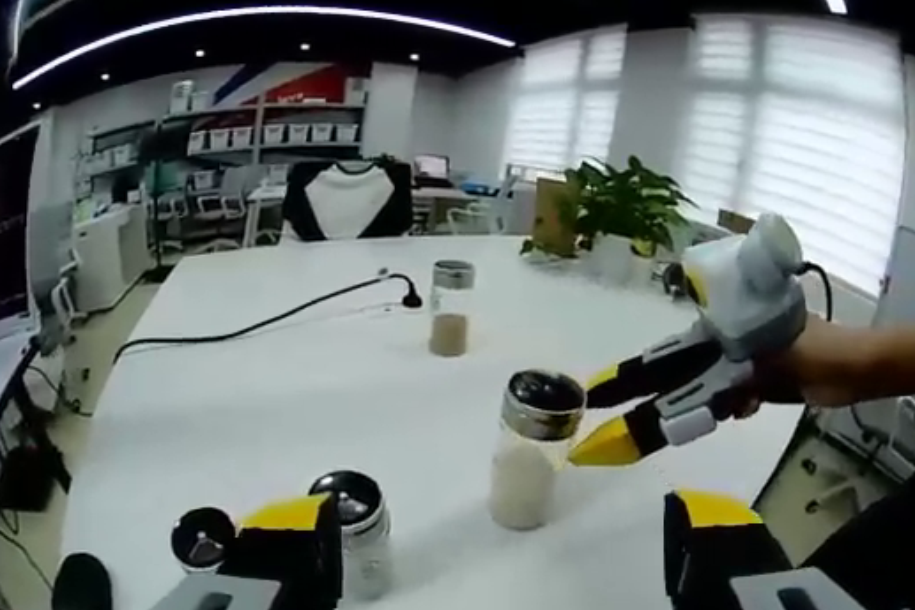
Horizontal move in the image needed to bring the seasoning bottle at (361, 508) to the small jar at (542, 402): right.
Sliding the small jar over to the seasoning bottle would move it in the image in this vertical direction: down.
